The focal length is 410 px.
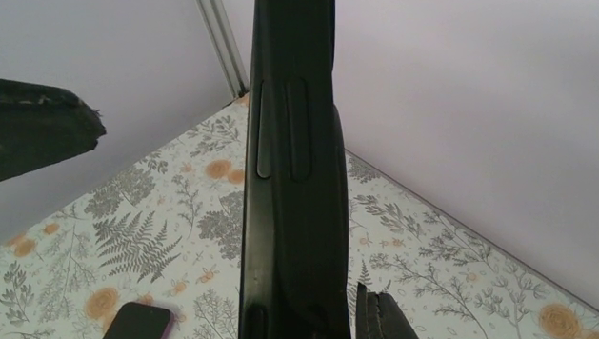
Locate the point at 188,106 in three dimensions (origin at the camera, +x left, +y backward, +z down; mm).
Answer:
(202, -776, -116)

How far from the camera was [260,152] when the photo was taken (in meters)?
0.073

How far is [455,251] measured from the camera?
474mm

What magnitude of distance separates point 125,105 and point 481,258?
592 millimetres

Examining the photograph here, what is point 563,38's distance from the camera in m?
0.278

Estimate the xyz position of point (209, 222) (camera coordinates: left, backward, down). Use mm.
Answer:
(122, -580, 74)

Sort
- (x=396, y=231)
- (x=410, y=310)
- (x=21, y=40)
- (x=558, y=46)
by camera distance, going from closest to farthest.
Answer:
(x=558, y=46), (x=410, y=310), (x=396, y=231), (x=21, y=40)

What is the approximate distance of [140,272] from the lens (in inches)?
21.43

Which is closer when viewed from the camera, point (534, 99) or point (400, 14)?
point (534, 99)

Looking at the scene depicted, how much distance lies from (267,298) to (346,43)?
1.488 ft

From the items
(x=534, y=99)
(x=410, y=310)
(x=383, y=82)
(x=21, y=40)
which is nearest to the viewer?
(x=534, y=99)

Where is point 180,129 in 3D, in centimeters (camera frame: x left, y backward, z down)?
(22.0, -79.0, -7.5)

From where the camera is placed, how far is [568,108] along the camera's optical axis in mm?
304

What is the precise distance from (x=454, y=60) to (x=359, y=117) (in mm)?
199

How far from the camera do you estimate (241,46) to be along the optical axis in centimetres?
72.9

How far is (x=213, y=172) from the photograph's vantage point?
2.116ft

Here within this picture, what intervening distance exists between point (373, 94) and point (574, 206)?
0.253 m

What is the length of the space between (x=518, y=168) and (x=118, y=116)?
61.1 centimetres

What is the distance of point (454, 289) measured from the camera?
443 millimetres

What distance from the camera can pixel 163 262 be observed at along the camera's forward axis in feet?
1.799

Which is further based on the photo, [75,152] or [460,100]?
[460,100]

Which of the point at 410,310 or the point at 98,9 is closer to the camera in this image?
the point at 410,310

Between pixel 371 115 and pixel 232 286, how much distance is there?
276 mm
